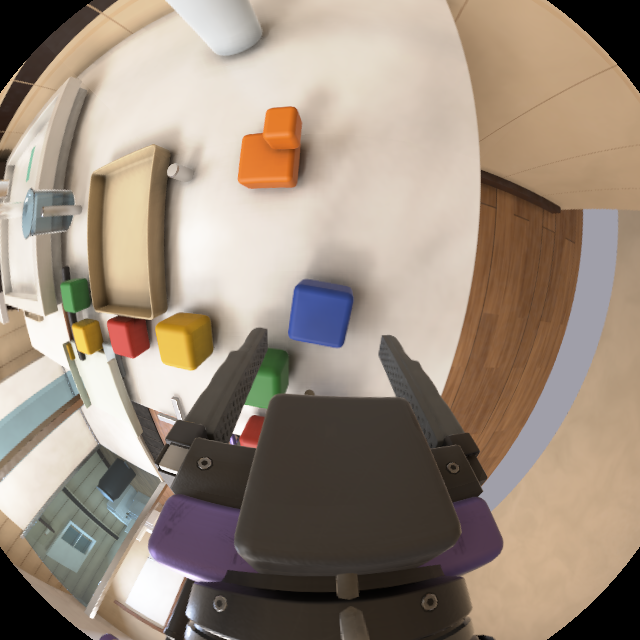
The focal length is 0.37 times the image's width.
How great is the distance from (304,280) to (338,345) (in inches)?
2.53

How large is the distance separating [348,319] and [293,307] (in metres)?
0.046

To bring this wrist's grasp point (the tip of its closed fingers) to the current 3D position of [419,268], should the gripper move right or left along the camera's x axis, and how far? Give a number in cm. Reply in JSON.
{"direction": "right", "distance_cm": 9.2}

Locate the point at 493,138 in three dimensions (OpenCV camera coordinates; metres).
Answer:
(0.597, -0.624, 0.482)

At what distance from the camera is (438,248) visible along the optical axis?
201mm

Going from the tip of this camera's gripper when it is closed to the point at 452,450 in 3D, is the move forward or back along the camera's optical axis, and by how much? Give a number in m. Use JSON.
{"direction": "back", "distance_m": 0.112}

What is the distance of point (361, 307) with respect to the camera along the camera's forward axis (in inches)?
8.94

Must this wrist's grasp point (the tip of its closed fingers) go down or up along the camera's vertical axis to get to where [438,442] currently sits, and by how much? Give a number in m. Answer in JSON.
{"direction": "down", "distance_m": 0.030}

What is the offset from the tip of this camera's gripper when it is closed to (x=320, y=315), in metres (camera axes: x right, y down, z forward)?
(-0.003, -0.020, 0.023)

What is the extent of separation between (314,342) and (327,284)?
0.052m

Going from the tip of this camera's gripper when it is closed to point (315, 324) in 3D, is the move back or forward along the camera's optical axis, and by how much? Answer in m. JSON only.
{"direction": "forward", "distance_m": 0.026}

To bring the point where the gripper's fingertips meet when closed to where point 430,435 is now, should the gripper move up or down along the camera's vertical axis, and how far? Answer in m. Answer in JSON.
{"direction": "down", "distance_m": 0.030}

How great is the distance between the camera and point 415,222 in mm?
196

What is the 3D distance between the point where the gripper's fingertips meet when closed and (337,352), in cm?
8.0

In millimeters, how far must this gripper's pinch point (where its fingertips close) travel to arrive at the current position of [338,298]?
39

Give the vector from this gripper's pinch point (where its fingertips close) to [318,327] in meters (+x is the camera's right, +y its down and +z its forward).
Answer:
(-0.004, -0.010, 0.027)

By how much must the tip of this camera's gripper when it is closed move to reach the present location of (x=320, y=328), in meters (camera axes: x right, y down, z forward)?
(-0.003, -0.009, 0.027)

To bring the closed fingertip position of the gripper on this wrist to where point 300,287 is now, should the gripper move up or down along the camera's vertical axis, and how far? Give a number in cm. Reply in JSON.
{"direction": "up", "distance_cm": 4.2}

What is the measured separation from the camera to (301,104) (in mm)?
166

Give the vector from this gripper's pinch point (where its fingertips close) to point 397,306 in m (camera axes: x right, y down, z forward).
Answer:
(0.073, -0.029, 0.055)
